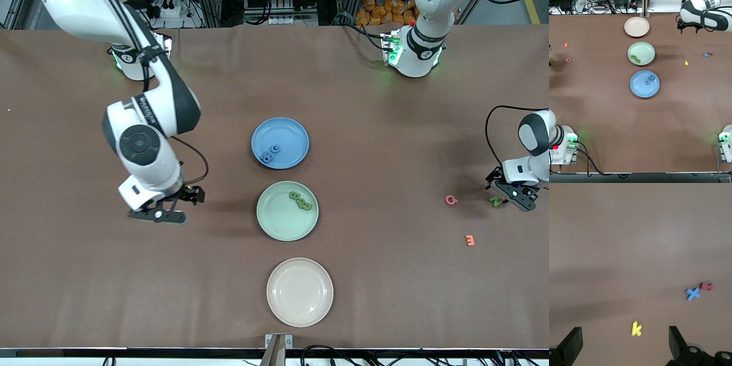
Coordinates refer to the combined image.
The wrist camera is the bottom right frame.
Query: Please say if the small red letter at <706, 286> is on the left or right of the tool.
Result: Right
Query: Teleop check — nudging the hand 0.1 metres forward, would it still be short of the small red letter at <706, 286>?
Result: Yes
